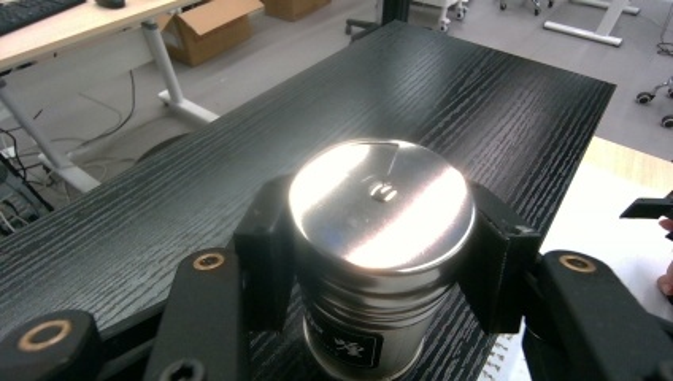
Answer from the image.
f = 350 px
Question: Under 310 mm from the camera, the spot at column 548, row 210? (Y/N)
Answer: Y

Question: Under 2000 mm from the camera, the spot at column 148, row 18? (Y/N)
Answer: Y

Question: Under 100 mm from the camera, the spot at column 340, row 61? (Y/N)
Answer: N

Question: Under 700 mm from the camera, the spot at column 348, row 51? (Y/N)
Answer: Y

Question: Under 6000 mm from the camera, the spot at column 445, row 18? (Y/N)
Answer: Y

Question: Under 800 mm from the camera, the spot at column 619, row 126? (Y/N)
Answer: N

